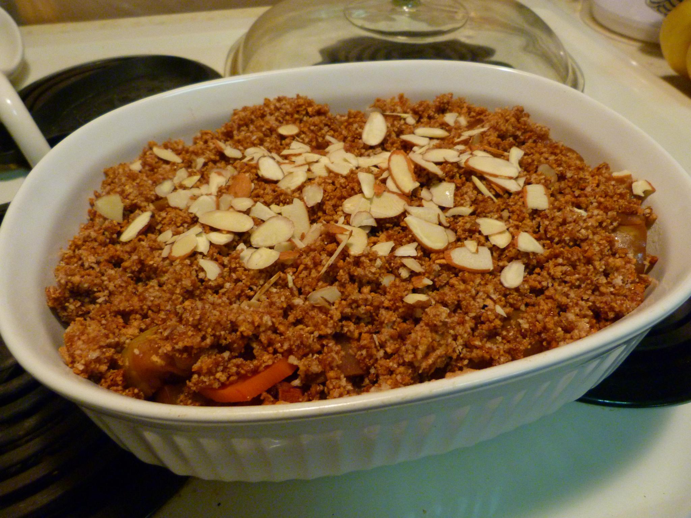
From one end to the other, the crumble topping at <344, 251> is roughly 9.0 inches.
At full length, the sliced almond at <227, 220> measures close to 0.8 inches.
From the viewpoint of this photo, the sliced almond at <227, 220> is 9.2 inches away.
